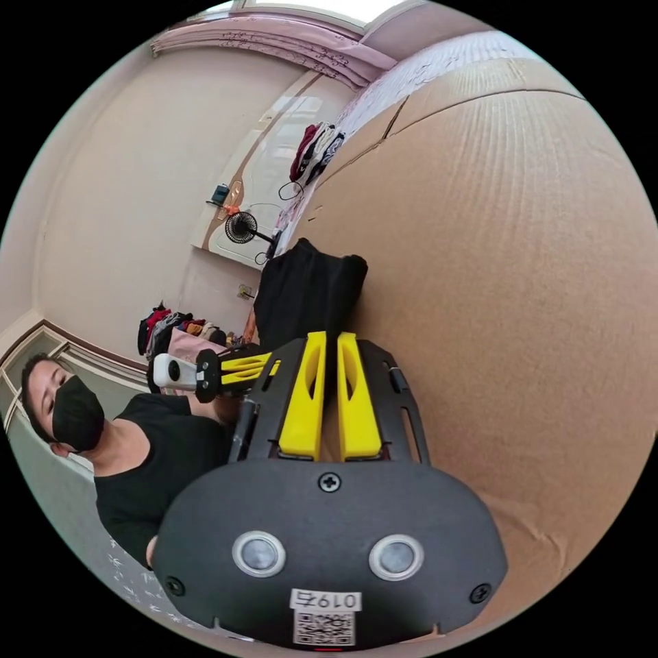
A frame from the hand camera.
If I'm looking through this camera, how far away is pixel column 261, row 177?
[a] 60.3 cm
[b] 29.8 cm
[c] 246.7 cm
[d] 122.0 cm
c

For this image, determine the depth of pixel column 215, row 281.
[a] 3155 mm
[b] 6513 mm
a

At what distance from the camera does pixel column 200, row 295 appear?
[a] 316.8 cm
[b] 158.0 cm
a

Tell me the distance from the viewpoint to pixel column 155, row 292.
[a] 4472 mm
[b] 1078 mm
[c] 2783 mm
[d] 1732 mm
c

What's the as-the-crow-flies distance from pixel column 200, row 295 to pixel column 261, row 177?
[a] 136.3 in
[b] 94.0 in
b

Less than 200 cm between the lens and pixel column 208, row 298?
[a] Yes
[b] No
b

